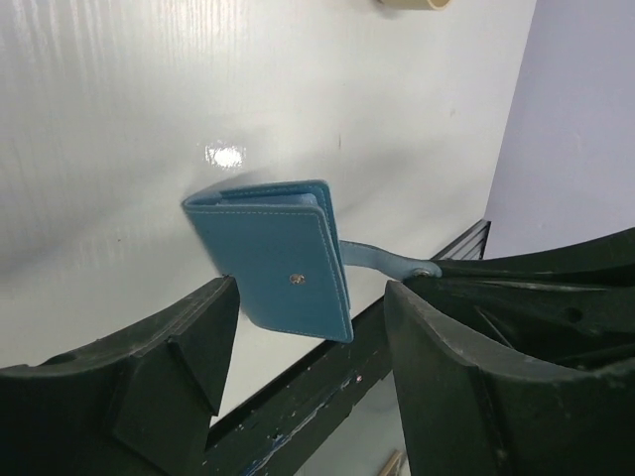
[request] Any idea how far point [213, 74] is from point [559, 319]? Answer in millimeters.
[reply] 213 mm
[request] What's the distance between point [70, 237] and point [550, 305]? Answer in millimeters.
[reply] 227 mm
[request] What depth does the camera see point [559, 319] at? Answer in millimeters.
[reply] 192 mm
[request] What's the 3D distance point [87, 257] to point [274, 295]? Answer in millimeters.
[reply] 100 mm
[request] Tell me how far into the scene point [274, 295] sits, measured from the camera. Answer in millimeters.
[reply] 231 mm
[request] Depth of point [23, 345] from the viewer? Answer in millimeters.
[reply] 162 mm
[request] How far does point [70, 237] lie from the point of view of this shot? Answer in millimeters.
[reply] 165 mm
